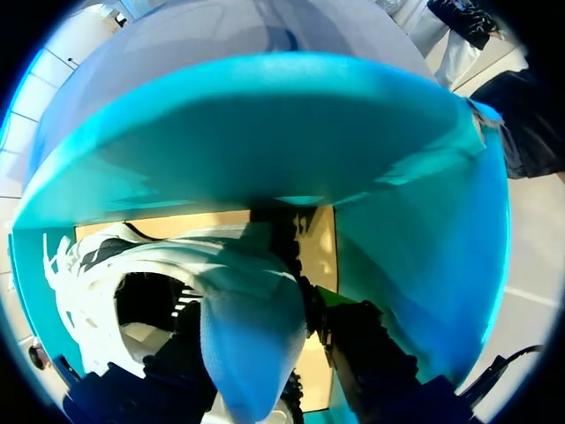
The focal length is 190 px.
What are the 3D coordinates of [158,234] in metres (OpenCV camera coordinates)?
(-0.118, 0.018, 0.151)

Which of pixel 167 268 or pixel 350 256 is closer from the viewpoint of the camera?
pixel 167 268

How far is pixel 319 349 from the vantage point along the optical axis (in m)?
0.150

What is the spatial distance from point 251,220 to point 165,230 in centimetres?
8.5

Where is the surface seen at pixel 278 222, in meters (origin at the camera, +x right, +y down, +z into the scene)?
(-0.002, 0.005, 0.151)

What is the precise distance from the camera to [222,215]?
15.0 cm

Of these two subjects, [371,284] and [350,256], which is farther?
[350,256]

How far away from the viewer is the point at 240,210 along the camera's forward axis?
0.147 meters

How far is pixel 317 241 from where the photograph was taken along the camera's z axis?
0.152m

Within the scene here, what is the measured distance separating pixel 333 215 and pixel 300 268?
5.2 cm

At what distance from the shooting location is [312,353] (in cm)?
15.0

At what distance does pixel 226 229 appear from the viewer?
5.65 inches

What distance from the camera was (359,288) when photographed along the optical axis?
10.7 centimetres

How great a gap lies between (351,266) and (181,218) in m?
0.146

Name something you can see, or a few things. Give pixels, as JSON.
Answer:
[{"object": "pale shoe", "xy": [132, 265]}]

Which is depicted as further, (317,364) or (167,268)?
(317,364)

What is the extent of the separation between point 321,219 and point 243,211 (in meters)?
0.065

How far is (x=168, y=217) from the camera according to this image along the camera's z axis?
0.152 metres
